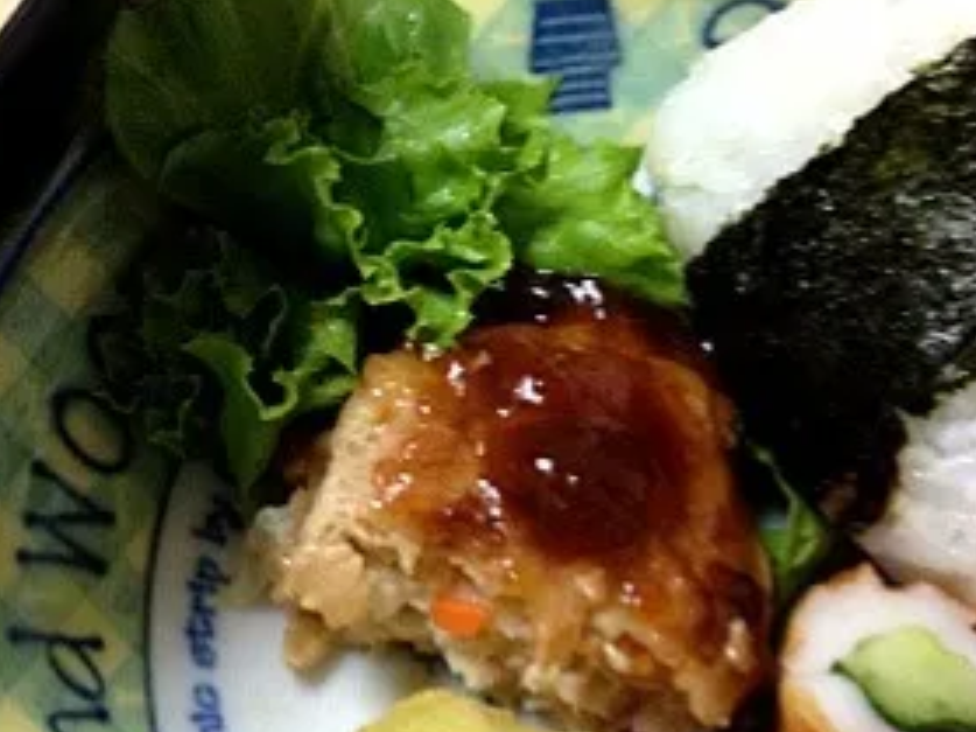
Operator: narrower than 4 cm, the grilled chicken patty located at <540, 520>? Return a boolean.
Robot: false
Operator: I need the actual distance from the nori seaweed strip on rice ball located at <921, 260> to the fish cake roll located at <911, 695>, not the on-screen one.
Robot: about 5.3 cm
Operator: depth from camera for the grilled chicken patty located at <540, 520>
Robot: about 37.5 cm
